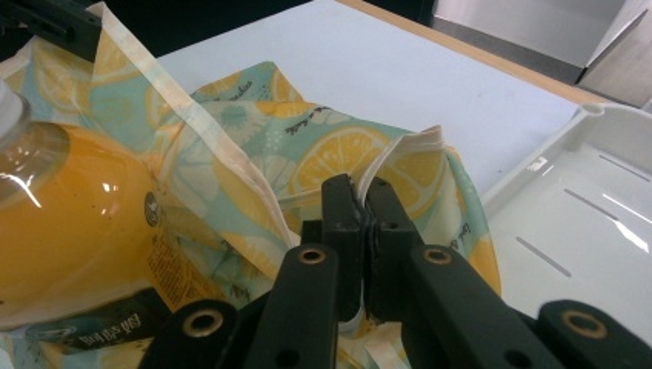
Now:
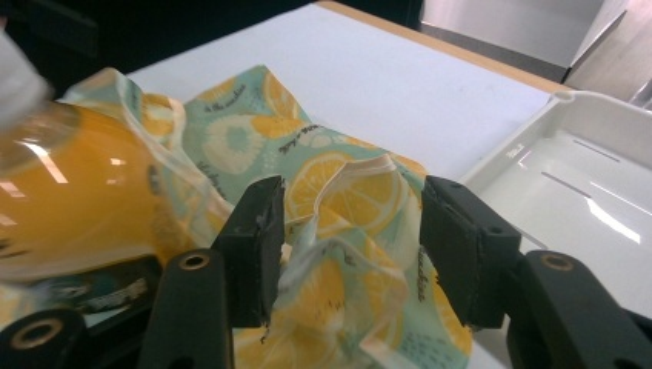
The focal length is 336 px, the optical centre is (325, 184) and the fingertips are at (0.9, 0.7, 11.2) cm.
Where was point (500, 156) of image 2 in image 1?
[522, 170]
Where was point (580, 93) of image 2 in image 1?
[610, 105]
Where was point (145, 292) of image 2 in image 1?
[138, 327]
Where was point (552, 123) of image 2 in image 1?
[578, 137]
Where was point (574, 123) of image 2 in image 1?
[601, 137]
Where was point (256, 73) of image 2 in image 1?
[263, 69]
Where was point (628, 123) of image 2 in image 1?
out of view
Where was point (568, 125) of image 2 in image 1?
[594, 139]
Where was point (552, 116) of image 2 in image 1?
[579, 129]
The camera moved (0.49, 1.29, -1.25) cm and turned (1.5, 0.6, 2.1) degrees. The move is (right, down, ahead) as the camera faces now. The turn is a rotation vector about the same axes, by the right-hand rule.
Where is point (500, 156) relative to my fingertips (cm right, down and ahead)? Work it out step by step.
In image 1: (522, 170)
Lens distortion: small
With the camera's turn undone = (522, 170) rotated by (-1.5, -0.6, -2.1) degrees = (517, 172)
Disparity in x = 517 − 500 = 17 px
Pixels from centre = 517 − 325 = 192 px
Depth = (focal length × move right − pixels from centre × move ahead) ÷ disparity = (336 × 0.49 − 192 × (-1.25)) ÷ 17 = (164.64 − (-240)) ÷ 17 = 404.64 ÷ 17 = 23.8 cm
Right of the camera = (x − centre x) × depth ÷ focal length = (500 − 325) × 23.8 ÷ 336 = 12.4 cm
Down from the camera = (y − centre y) × depth ÷ focal length = (156 − 184) × 23.8 ÷ 336 = -2.0 cm
From the fingertips = (right, down, depth) − fingertips = (12.4, -2.0, 23.8) − (0.9, 0.7, 11.2) = (11.5, -2.7, 12.6) cm
Between the fingers? no
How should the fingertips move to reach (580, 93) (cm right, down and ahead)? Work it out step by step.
In image 1: (610, 105)
Lens distortion: small
With the camera's turn undone = (610, 105) rotated by (-1.5, -0.6, -2.1) degrees = (599, 105)
Disparity in x = 599 − 580 = 19 px
Pixels from centre = 599 − 325 = 274 px
Depth = (focal length × move right − pixels from centre × move ahead) ÷ disparity = (336 × 0.49 − 274 × (-1.25)) ÷ 19 = (164.64 − (-342.5)) ÷ 19 = 507.14 ÷ 19 = 26.7 cm
Right of the camera ≈ 20.6 cm
Down from the camera ≈ -7.3 cm
From the fingertips = (right, down, depth) − fingertips = (20.6, -7.3, 26.7) − (0.9, 0.7, 11.2) = (19.7, -8.0, 15.5) cm
Between the fingers? no
